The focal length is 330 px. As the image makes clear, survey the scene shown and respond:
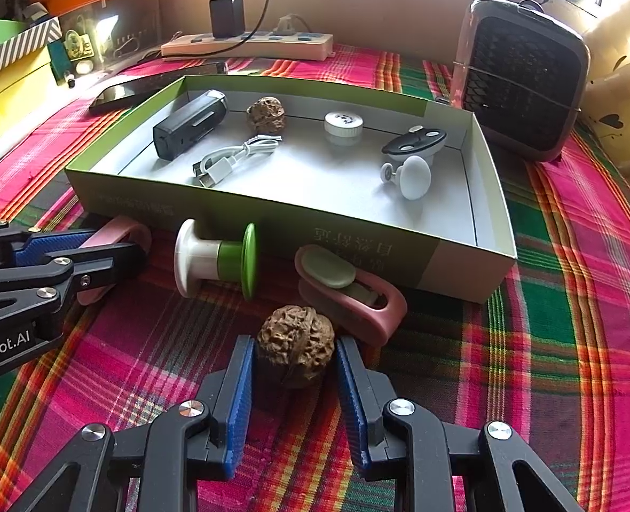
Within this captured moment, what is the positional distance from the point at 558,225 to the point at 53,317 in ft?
0.93

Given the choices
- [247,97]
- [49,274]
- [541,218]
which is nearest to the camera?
[49,274]

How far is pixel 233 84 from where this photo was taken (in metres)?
0.23

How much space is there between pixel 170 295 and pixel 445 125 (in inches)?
8.51

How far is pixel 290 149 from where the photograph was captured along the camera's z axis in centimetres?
21.7

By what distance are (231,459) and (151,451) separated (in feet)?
0.06

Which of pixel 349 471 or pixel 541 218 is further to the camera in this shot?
pixel 541 218

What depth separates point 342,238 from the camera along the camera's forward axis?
0.13 meters

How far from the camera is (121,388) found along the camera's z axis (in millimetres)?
110

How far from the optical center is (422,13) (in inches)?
15.60

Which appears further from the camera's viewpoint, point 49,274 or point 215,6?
point 215,6

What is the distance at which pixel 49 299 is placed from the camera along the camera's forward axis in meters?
0.07

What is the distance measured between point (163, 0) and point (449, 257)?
70.4 centimetres

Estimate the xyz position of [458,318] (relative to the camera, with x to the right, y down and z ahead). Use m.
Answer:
(0.067, 0.028, 0.140)

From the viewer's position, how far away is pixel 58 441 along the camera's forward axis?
0.290ft

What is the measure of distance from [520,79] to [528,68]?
0.043 ft

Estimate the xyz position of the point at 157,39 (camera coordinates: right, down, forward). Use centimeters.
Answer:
(-30.8, -44.1, 50.2)

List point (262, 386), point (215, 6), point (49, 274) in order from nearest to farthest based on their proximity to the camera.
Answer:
1. point (49, 274)
2. point (262, 386)
3. point (215, 6)

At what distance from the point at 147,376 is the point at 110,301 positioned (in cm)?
4.6

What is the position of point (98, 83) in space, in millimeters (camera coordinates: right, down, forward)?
(-319, -264, 365)

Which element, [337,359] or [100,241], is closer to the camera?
[337,359]

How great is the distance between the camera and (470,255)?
0.399 ft

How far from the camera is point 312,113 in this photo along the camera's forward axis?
24.1cm
